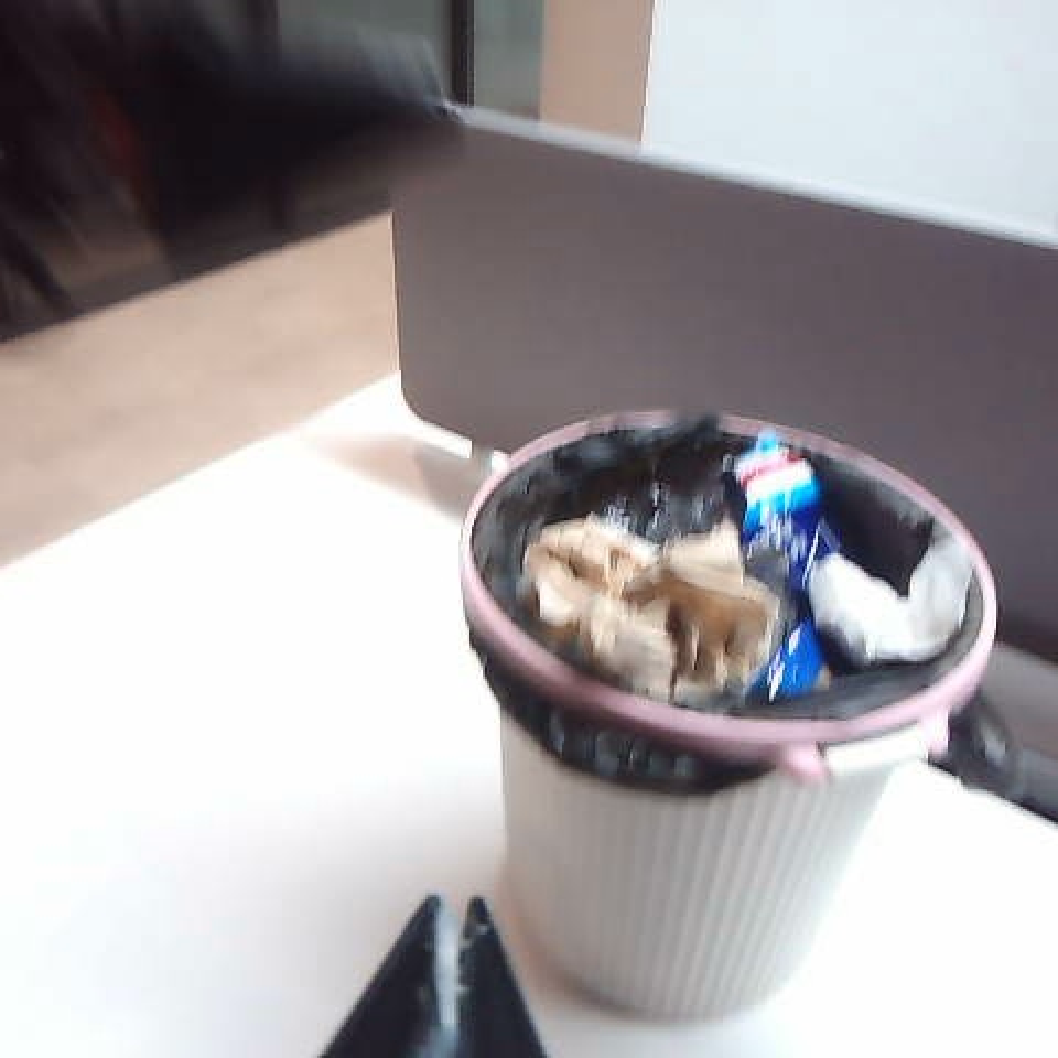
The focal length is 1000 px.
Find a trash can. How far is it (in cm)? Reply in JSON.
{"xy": [677, 838], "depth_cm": 43.4}
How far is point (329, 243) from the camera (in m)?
3.839
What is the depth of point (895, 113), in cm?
206.3
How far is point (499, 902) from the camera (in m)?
0.607
